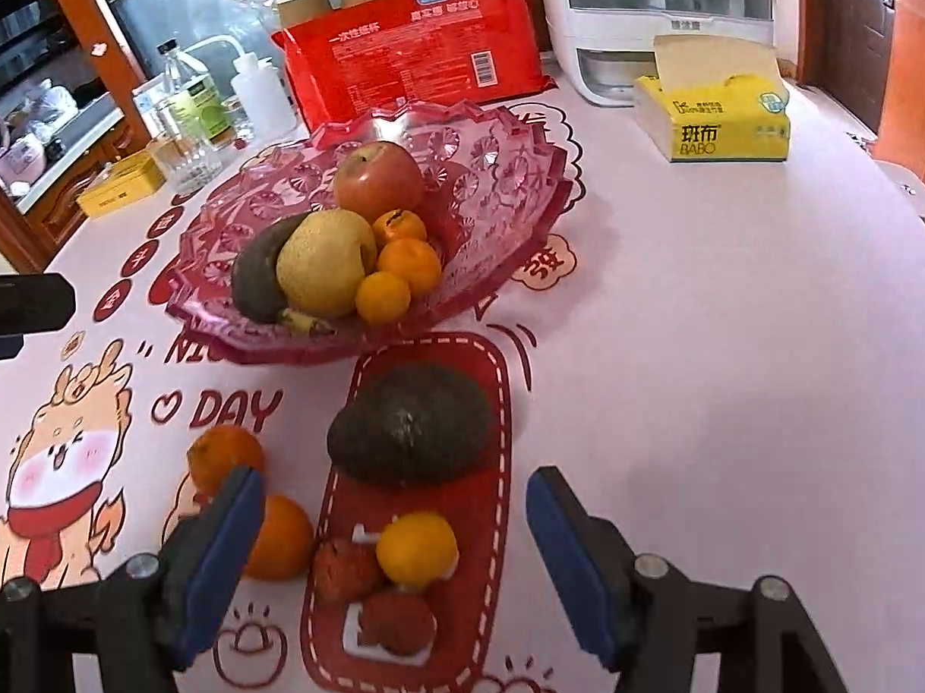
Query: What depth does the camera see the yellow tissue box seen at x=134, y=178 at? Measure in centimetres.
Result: 59.5
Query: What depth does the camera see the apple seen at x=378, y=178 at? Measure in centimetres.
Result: 31.5
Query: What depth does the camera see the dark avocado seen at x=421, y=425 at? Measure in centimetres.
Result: 19.3
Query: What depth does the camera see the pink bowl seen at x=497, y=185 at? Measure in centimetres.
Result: 31.1
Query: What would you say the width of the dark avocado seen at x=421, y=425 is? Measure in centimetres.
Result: 7.5
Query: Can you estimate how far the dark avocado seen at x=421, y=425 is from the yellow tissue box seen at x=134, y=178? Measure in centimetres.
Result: 64.6
